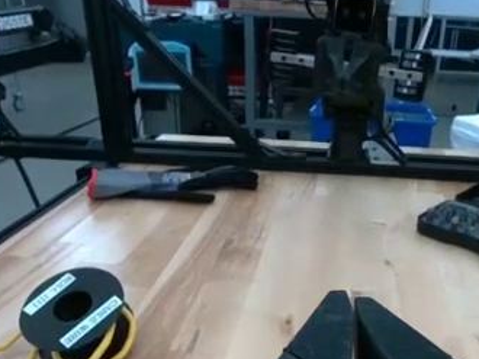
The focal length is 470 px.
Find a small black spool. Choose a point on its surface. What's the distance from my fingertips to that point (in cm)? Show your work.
Where the fingertips would meet: pixel (354, 314), depth: about 10.9 cm
Small black spool: pixel (71, 310), depth: about 32.4 cm
Forward = object depth - fingertip depth = 32.4 - 10.9 = 21.5 cm
Right of the fingertips: about -17.5 cm
Down from the fingertips: about 3.4 cm
Distance = sqrt(forward^2 + right^2 + down^2) = sqrt(21.5^2 + (-17.5)^2 + 3.4^2) = 27.9 cm
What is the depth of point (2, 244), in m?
0.483
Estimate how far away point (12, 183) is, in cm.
269.3
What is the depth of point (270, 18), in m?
2.461
